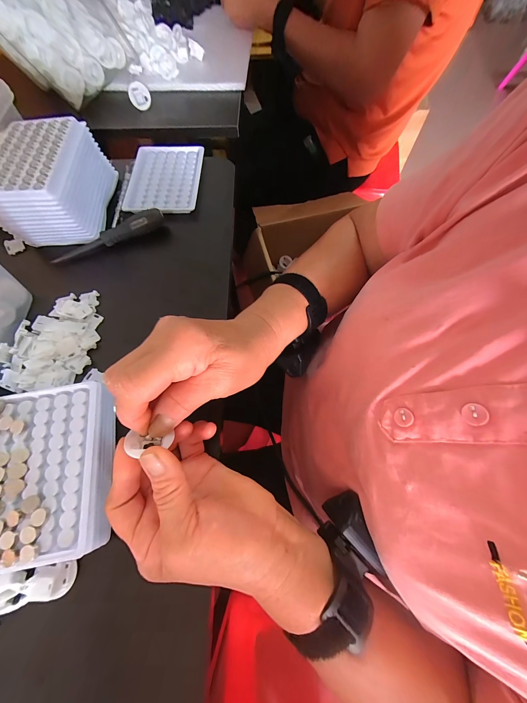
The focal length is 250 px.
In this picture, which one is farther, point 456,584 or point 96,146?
point 96,146

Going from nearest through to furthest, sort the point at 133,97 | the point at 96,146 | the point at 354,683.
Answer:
the point at 354,683
the point at 96,146
the point at 133,97

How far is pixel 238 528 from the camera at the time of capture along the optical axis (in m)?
0.166

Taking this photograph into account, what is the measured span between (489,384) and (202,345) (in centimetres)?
17.3

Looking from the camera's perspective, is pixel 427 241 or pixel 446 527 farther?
pixel 427 241

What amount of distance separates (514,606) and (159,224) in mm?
437

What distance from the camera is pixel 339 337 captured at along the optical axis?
0.247 meters

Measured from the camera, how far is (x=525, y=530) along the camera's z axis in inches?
5.03

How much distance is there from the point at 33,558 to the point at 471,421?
11.97 inches

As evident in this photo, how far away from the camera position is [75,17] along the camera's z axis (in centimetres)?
36.3

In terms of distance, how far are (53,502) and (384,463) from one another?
9.86 inches

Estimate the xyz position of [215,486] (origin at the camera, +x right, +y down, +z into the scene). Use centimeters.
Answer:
(-3.7, 10.3, 19.4)

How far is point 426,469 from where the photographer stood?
0.537 ft

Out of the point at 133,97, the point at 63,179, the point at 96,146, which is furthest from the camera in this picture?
the point at 133,97

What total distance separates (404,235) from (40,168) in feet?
1.240

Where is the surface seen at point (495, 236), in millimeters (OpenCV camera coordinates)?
(140, -69, 154)

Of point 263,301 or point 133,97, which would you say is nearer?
point 263,301

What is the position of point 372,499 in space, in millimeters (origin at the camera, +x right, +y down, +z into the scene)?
(81, 109, 188)

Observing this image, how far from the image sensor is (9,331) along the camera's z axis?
27.3 centimetres

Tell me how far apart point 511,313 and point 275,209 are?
574 millimetres

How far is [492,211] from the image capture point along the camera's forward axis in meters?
0.156

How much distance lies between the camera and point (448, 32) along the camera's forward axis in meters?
0.486

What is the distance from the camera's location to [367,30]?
0.401 metres
